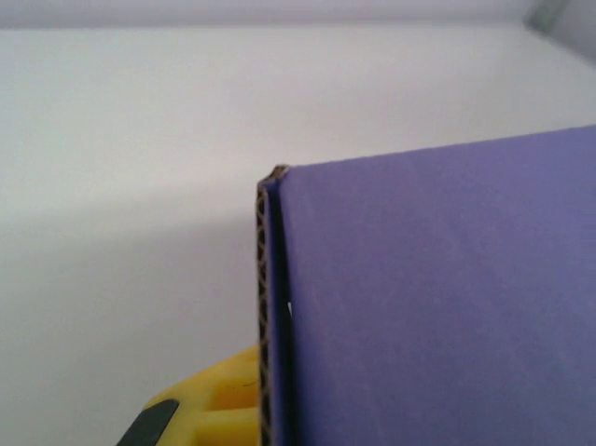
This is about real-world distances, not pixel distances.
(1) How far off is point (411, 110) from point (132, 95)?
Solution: 24.9 cm
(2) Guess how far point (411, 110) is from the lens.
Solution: 35.3 cm
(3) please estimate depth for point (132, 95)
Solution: 28.0 cm
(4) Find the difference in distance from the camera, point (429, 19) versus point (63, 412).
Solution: 40.0 cm
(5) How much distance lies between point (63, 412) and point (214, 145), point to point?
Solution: 17.9 cm
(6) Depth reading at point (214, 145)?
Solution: 25.9 cm
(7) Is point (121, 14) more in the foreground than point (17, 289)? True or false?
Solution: false
